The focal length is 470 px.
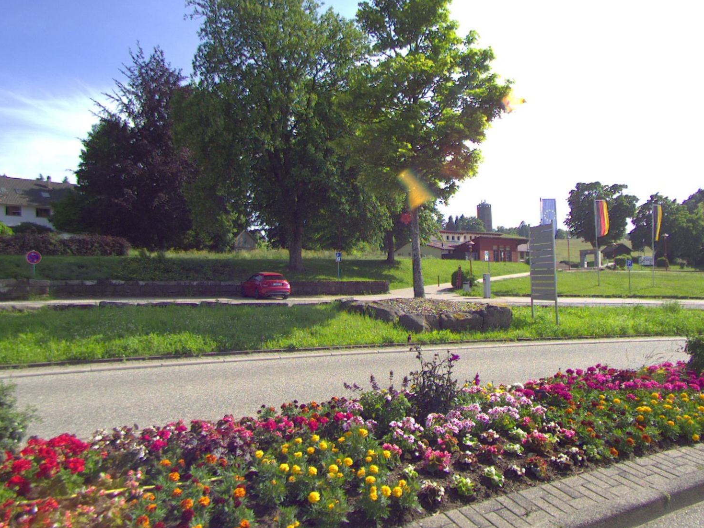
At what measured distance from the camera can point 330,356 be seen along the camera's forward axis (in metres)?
8.73

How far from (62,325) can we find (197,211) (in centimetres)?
2353

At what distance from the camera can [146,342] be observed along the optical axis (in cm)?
828

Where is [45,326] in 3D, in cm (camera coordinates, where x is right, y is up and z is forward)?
(-577, -112, 882)

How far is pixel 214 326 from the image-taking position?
9659 mm

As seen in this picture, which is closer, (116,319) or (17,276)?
(116,319)

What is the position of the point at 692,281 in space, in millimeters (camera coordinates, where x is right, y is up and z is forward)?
(30121, -1544, 42058)

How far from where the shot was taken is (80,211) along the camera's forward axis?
55.7m

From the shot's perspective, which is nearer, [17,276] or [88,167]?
[17,276]

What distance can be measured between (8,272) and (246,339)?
19052 mm

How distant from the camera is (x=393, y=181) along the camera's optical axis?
13.6 m

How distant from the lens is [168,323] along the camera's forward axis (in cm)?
933

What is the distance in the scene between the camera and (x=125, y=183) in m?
52.0

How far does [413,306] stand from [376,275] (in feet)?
91.3

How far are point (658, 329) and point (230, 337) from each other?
11.5 m

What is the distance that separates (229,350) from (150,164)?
49.0 m

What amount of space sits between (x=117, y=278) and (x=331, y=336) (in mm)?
20861

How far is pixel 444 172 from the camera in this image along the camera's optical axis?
1356 cm

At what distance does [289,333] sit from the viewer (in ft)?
31.7

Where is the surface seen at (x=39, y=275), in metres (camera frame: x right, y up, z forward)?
(-16.00, -0.55, 23.98)

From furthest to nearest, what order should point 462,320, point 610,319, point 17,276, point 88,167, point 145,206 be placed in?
point 88,167
point 145,206
point 17,276
point 610,319
point 462,320

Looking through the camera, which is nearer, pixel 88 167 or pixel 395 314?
pixel 395 314

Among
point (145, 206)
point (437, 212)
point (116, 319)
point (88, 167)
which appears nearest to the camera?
point (116, 319)
